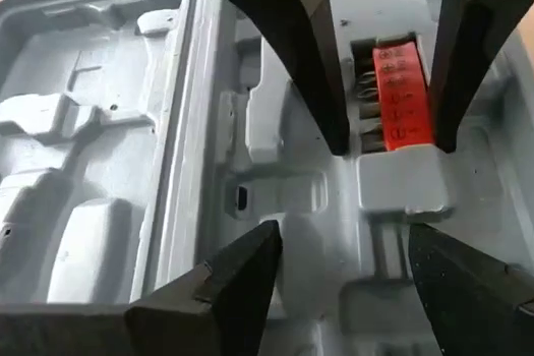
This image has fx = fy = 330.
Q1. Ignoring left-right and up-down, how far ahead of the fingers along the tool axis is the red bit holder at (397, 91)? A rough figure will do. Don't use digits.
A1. Three centimetres.

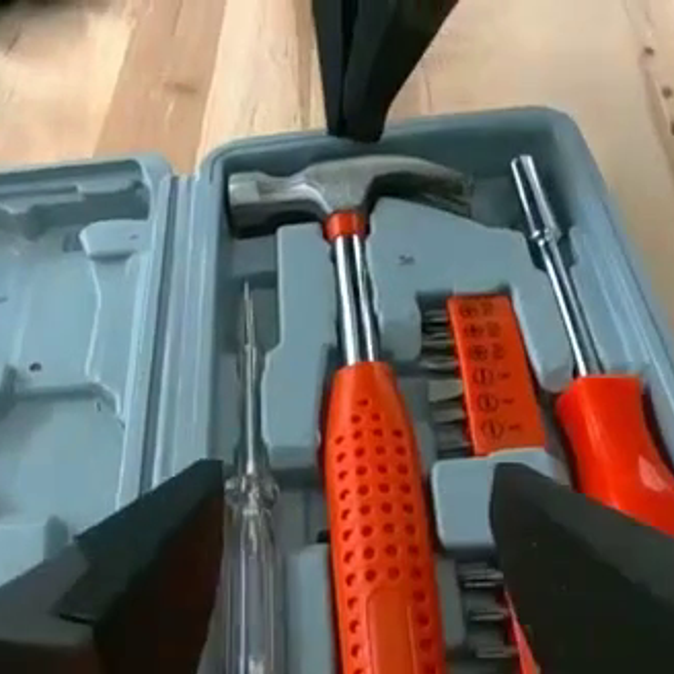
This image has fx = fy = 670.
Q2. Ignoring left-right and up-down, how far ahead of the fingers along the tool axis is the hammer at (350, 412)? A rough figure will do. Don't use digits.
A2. Five centimetres.

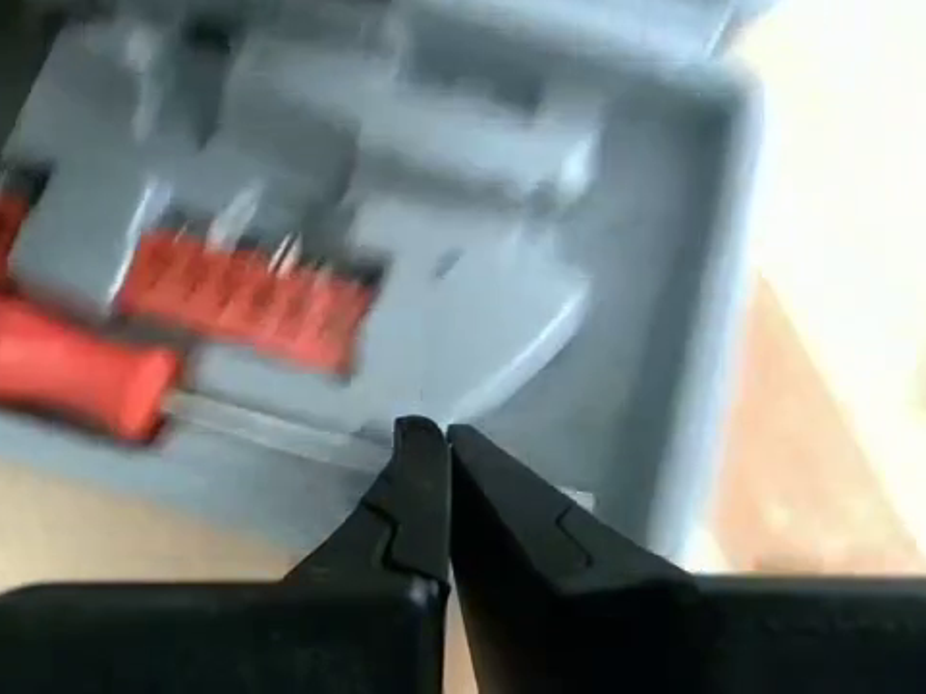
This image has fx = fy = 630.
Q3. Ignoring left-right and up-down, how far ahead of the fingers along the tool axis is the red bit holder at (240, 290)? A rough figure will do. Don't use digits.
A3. Three centimetres.

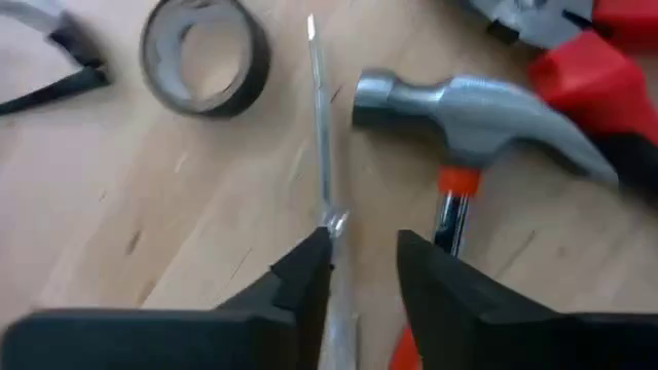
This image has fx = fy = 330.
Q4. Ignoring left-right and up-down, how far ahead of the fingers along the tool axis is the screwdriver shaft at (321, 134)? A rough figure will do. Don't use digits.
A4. Two centimetres.

